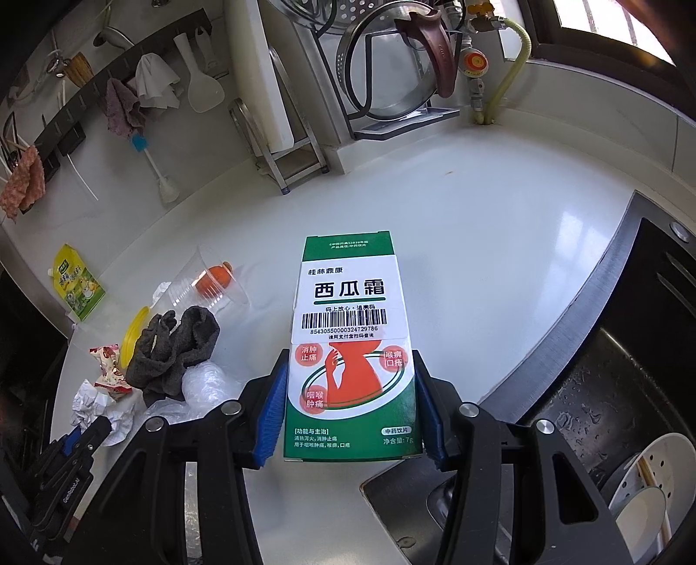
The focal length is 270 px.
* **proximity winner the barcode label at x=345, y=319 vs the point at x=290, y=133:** the barcode label at x=345, y=319
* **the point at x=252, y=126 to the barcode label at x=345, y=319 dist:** 0.319 metres
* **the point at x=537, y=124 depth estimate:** 0.296 metres
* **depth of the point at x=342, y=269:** 0.135 metres
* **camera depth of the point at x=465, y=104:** 0.346 metres
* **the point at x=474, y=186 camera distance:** 0.250 metres
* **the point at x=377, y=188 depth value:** 0.300 metres
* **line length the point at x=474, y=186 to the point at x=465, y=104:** 0.246 metres
